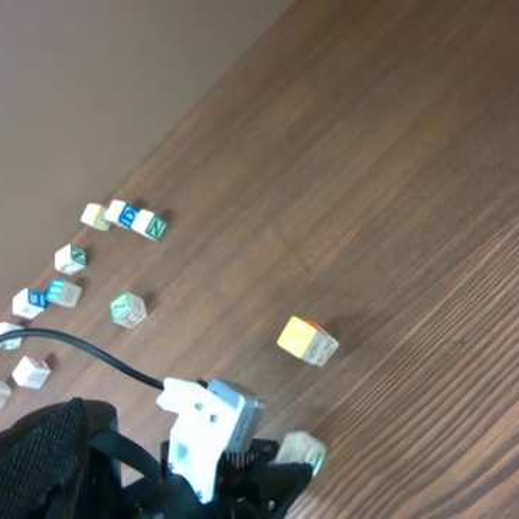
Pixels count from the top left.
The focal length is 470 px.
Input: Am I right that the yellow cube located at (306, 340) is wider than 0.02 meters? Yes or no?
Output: Yes.
